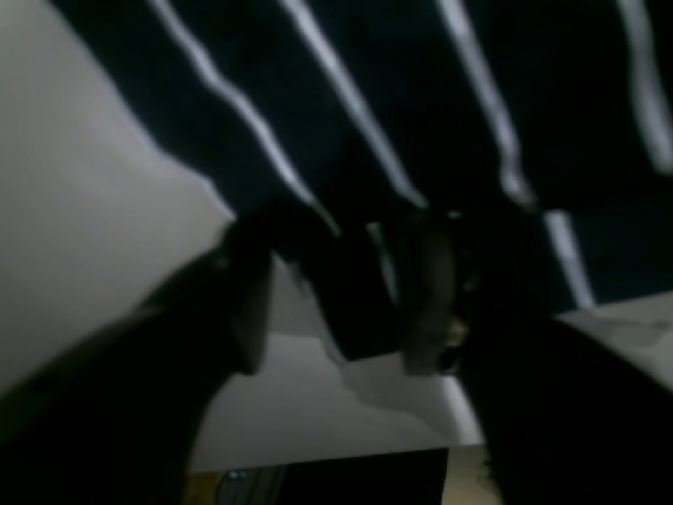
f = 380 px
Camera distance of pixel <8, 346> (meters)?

About 0.289 meters.

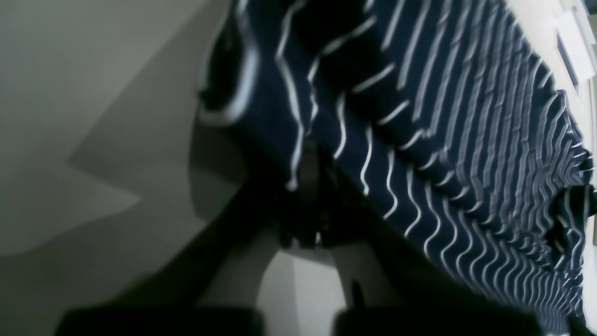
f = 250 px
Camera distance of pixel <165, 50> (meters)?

About 0.113 meters.

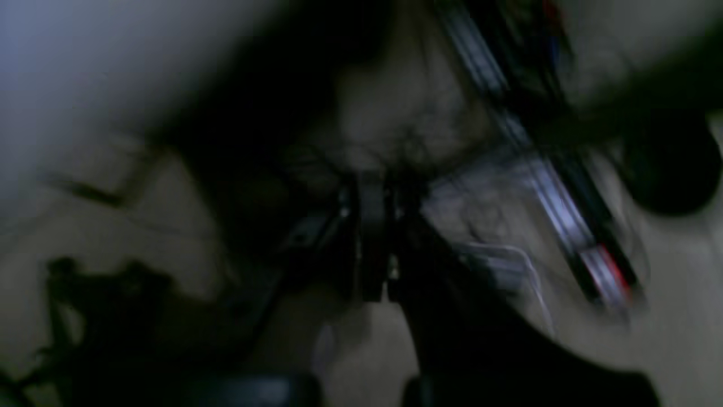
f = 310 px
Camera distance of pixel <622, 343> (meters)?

About 0.635 meters.

